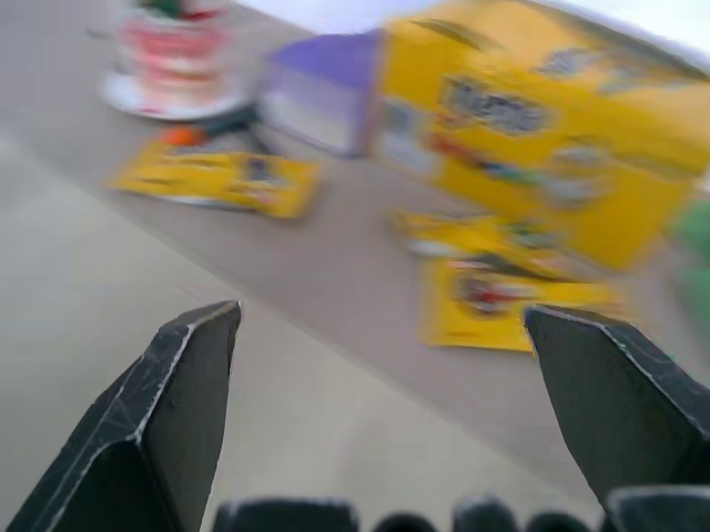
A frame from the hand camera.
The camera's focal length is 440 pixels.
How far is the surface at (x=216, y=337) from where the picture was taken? about 8.7 cm
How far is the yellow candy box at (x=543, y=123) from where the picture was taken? about 29.9 cm
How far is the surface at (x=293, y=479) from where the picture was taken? about 18.0 cm
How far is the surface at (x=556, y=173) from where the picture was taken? about 31.0 cm
